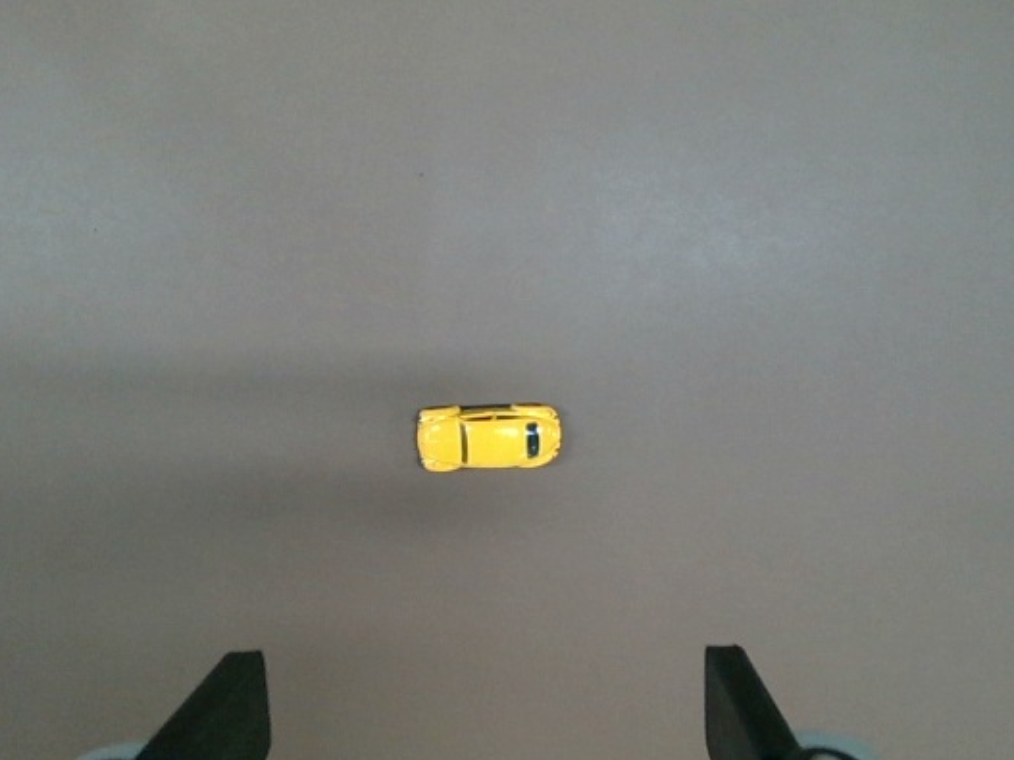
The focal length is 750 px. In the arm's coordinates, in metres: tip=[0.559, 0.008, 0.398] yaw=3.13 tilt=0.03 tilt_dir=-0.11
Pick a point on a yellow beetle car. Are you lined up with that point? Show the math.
Yellow beetle car: pixel (483, 433)
Spot straight below the gripper: (535, 413)
Gap right in the image ≈ -0.036 m
Gap up in the image ≈ -0.012 m
Image right, in the arm's axes = (cos(yaw), sin(yaw)) = (cos(3.13), sin(3.13)) = (-1.000, 0.012)
Image up, in the arm's axes = (-sin(yaw), cos(yaw)) = (-0.012, -1.000)
Move = gap right × image right + gap up × image up = -0.036 × (-1.000, 0.012) + (-0.012) × (-0.012, -1.000) = (0.036, 0.012) m
Goal = tip + move = (0.559, 0.008) + (0.036, 0.012) = (0.595, 0.020) m
Distance to move = √(0.036² + 0.012²) = 0.038 m
Lined up (within 0.02 m)? 0.038 ≥ 0.02, so no
